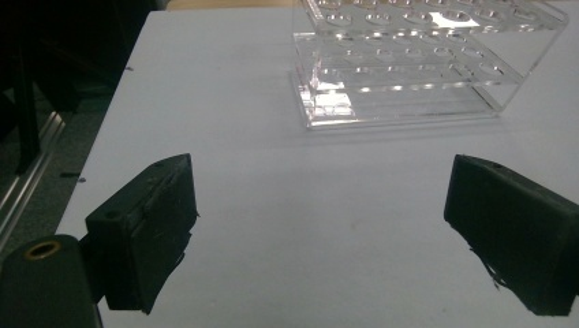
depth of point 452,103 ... 234 millimetres
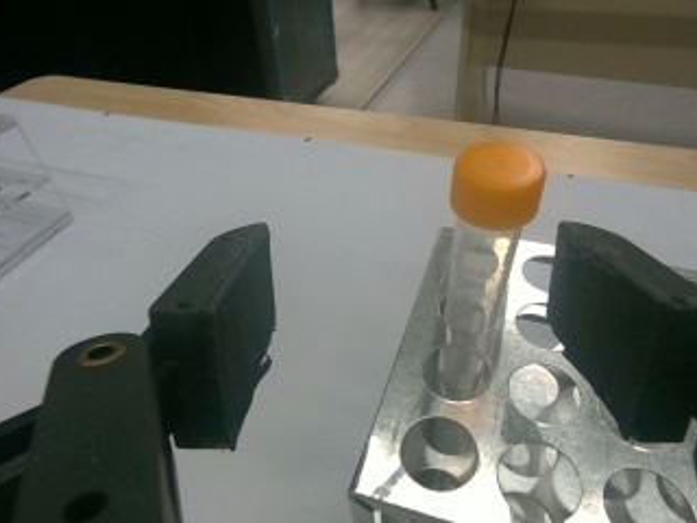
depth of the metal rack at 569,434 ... 112 millimetres
